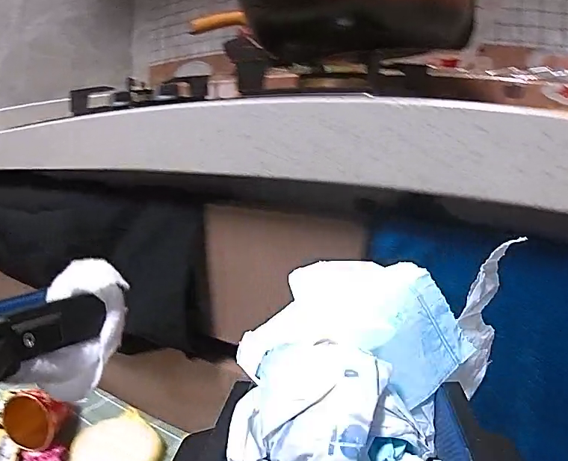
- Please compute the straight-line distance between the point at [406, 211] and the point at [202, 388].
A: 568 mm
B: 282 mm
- B
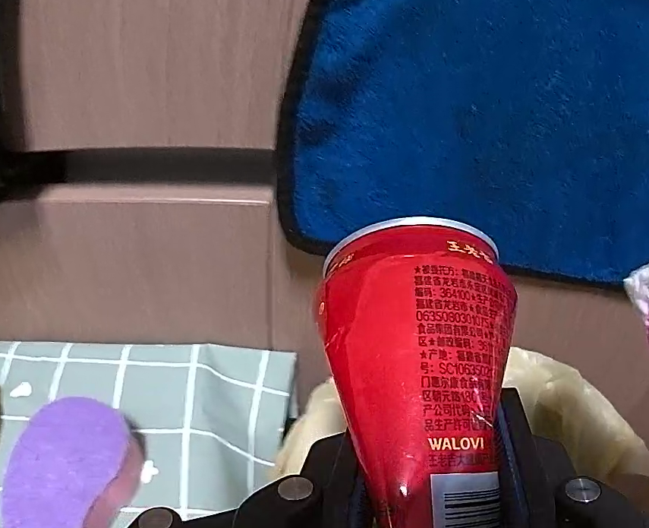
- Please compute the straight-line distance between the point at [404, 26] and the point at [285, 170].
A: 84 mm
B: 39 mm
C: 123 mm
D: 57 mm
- A
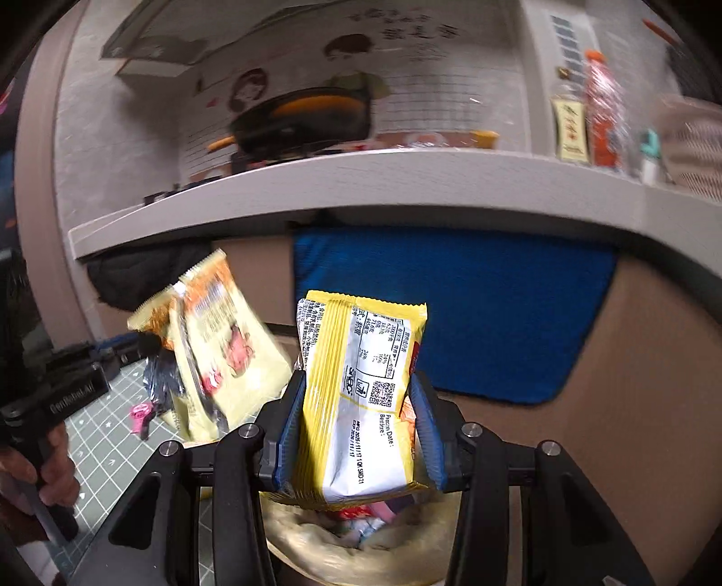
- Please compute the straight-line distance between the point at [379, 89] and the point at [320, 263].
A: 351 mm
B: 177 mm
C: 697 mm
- C
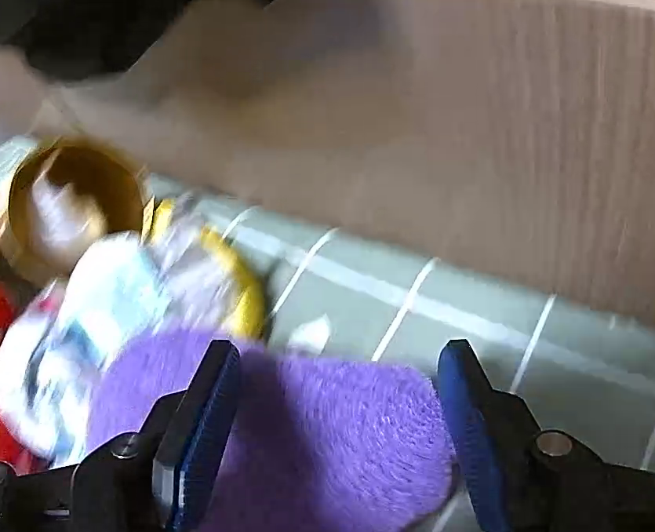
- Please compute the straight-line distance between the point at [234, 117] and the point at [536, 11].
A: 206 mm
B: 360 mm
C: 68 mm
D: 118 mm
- D
